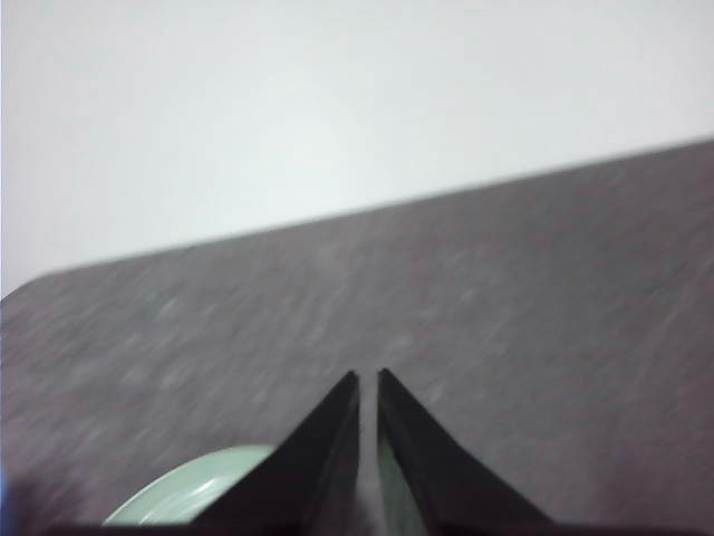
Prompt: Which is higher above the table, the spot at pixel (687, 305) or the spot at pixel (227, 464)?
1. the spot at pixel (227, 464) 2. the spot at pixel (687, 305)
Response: 1. the spot at pixel (227, 464)

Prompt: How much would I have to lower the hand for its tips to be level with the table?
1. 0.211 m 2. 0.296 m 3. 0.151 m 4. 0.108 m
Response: 1. 0.211 m

